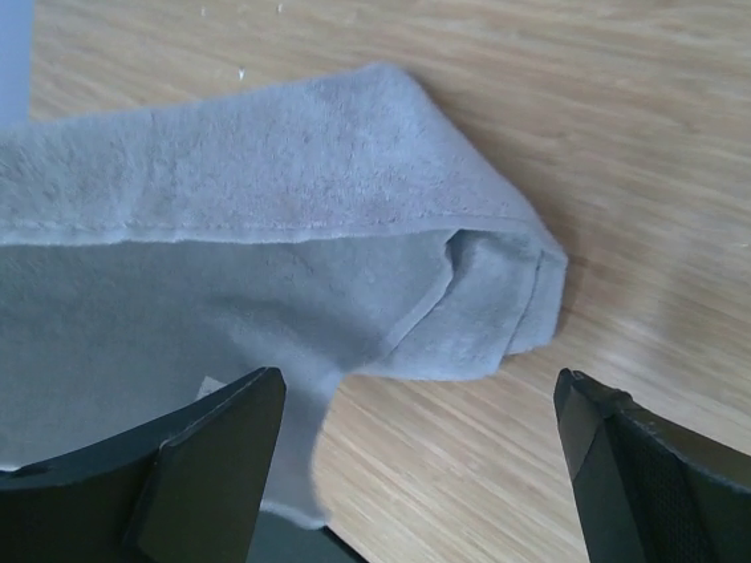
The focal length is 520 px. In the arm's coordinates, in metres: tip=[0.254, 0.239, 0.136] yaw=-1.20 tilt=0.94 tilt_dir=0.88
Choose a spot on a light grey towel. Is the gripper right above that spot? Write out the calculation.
Light grey towel: pixel (342, 258)
Where the gripper would land: (562, 337)
Offset right in the picture ≈ -0.109 m
Offset up in the picture ≈ 0.038 m
Picture right, in the arm's axes = (cos(yaw), sin(yaw)) = (cos(-1.20), sin(-1.20)) = (0.362, -0.932)
Picture up, in the arm's axes = (-sin(yaw), cos(yaw)) = (0.932, 0.362)
Move = offset right × picture right + offset up × picture up = -0.109 × (0.362, -0.932) + 0.038 × (0.932, 0.362) = (-0.004, 0.115) m
Target = tip + move = (0.254, 0.239) + (-0.004, 0.115) = (0.250, 0.354) m
Length of the move = √((-0.004)² + 0.115²) = 0.115 m
Lined up (within 0.02 m)? 0.115 ≥ 0.02, so no
